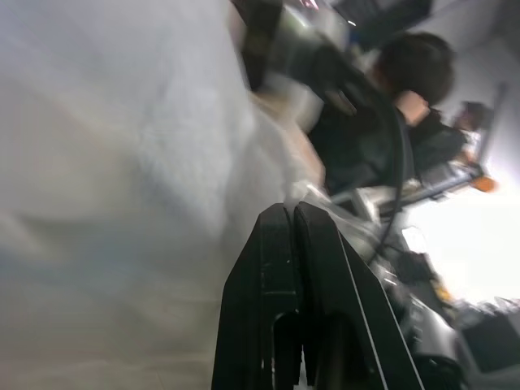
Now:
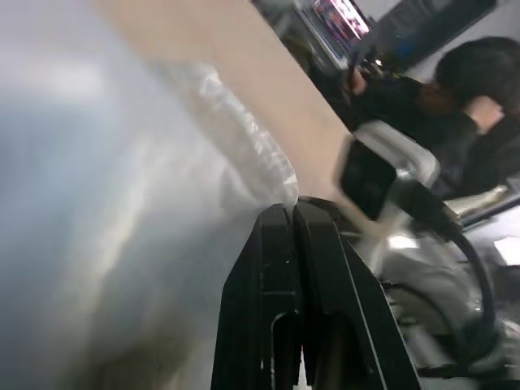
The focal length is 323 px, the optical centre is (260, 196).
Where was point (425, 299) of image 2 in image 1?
hidden
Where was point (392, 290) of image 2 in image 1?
hidden
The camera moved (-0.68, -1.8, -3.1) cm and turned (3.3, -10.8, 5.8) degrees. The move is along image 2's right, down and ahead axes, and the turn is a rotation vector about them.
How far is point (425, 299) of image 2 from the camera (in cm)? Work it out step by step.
In image 1: hidden, so can't triangulate
Depth by eye ≈ 24.8 cm
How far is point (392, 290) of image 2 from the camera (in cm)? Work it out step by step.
In image 1: hidden, so can't triangulate
Depth by eye ≈ 23.9 cm
